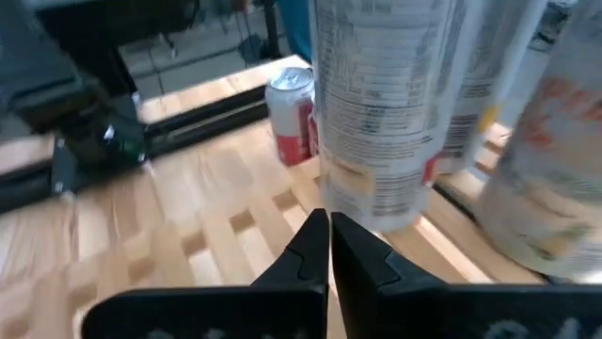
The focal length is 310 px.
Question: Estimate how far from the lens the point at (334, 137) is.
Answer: 0.122m

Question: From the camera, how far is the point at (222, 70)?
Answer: 2.441m

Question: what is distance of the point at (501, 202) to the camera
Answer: 0.129m

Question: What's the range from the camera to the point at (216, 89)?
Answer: 0.598m

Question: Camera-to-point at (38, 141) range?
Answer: 0.519m

